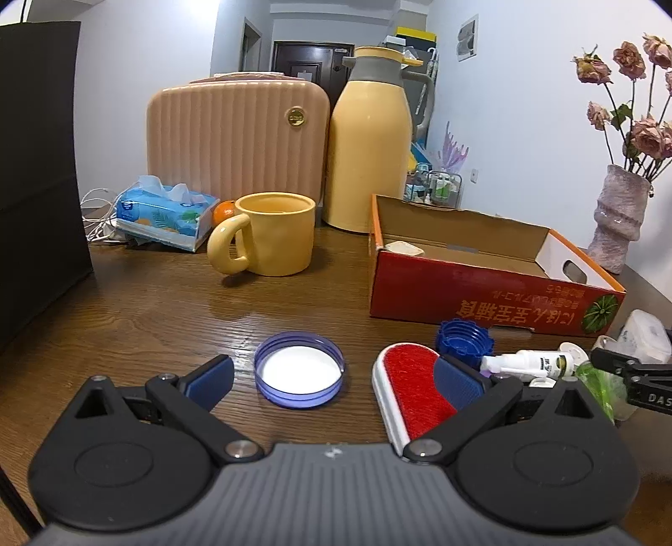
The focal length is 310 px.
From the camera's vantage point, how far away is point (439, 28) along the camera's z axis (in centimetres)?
221.1

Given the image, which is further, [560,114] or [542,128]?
[542,128]

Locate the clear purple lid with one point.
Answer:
[298, 368]

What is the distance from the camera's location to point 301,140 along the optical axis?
0.440m

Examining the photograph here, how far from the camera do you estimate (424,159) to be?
2307 millimetres

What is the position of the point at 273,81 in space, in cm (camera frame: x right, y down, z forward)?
(-9.2, -29.8, 39.7)

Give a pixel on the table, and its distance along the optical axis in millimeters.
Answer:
(146, 306), 282 millimeters

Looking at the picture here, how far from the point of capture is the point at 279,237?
0.338 meters

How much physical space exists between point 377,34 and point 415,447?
5003 mm

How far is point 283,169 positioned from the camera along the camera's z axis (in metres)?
0.460

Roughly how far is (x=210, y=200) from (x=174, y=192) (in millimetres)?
59

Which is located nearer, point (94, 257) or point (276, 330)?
point (276, 330)

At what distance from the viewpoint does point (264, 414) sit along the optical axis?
196 mm

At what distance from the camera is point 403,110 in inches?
17.58

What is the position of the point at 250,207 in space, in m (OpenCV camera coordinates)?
(-0.107, -0.093, 0.382)

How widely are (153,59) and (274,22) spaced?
2467mm

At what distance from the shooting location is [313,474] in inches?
2.04

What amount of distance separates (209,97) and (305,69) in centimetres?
443.3

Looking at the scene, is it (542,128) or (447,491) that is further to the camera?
(542,128)
